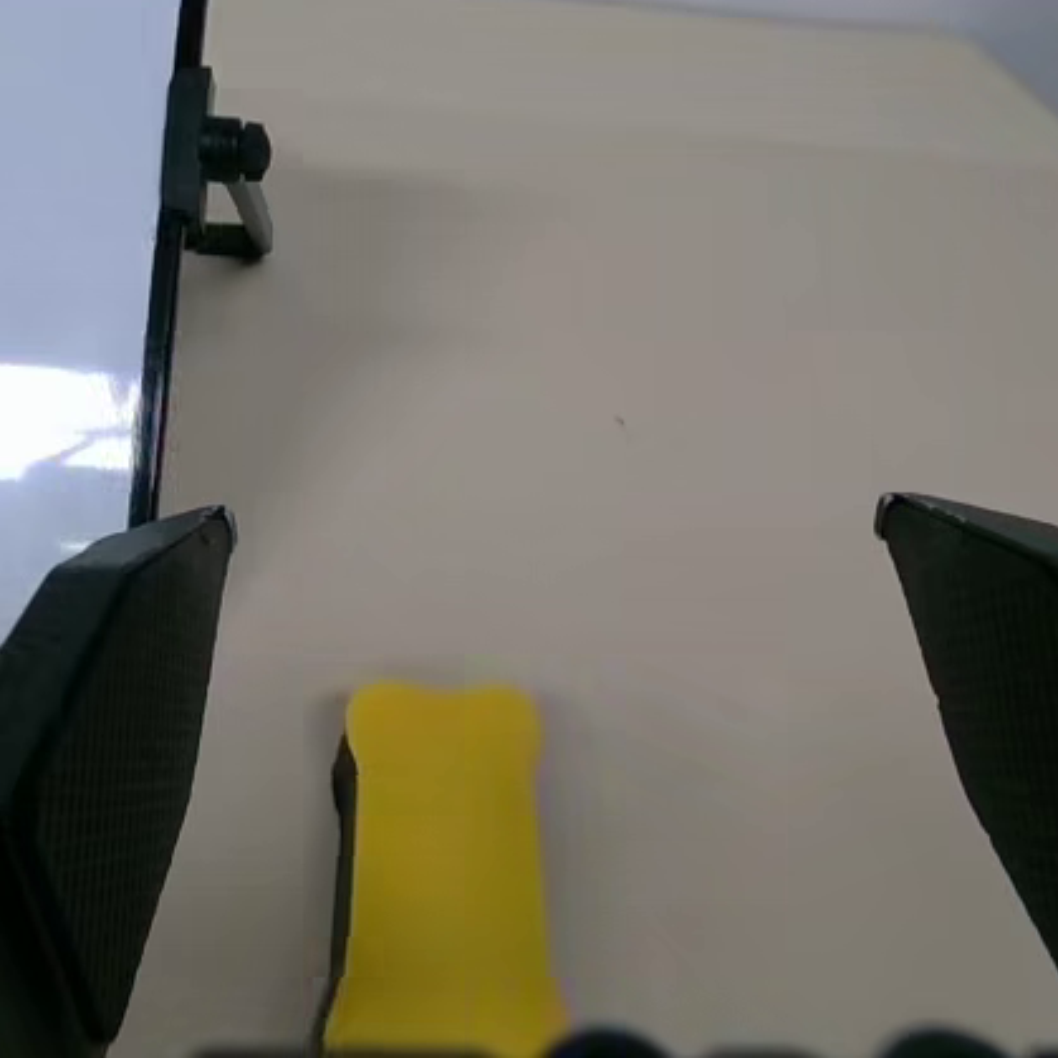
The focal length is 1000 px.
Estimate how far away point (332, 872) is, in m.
0.192
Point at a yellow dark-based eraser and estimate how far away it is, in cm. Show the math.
Position in the image: (445, 968)
Opposite edges: (341, 865), (540, 874)
Apparent span = sqrt((540 - 341)**2 + (874 - 865)**2) = 199 px
Actual span ~ 3.6 cm
Distance from the camera = focal length * actual span / apparent span = 1000 * 3.6 / 199 = 18.1 cm
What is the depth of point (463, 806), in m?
0.189
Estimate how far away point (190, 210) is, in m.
0.215
